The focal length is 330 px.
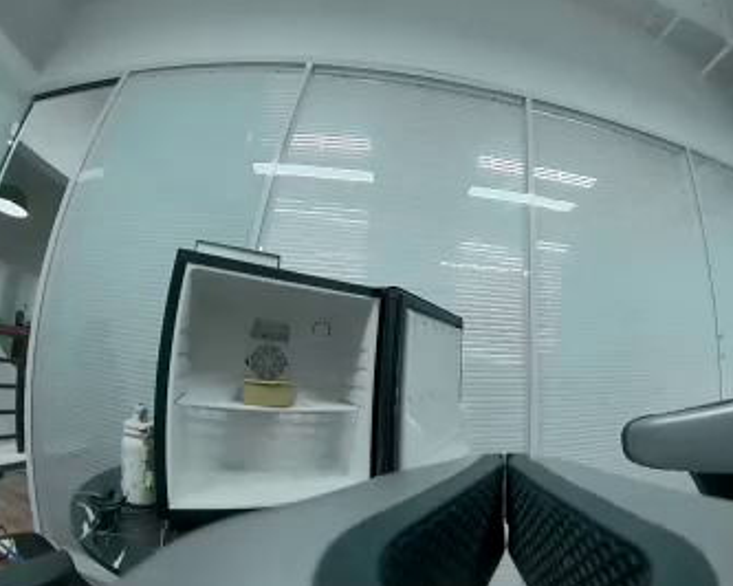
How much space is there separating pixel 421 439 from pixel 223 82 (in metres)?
1.794

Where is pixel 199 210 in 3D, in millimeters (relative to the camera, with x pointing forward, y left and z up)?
(1418, 707, 332)

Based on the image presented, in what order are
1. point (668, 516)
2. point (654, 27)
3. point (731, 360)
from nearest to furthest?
point (668, 516) → point (731, 360) → point (654, 27)

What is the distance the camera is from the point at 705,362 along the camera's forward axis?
104.7cm

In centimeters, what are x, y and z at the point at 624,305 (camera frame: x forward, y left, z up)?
(115.0, -110.7, -5.4)

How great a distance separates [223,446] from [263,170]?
1.077 metres

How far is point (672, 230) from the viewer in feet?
3.939

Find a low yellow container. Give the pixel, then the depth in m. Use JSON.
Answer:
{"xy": [267, 391], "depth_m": 0.667}

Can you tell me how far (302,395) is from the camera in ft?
2.802

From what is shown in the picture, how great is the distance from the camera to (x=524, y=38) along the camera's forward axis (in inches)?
57.79

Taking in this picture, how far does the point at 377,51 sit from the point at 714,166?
218.2 cm

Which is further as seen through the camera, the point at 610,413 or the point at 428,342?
the point at 610,413

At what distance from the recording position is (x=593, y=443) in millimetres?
1047

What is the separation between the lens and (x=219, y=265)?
637 millimetres

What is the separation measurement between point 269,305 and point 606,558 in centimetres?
81.2

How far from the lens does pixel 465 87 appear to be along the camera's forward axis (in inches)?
56.64

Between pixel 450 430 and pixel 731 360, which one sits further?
pixel 731 360

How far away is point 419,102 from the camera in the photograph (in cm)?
143.8
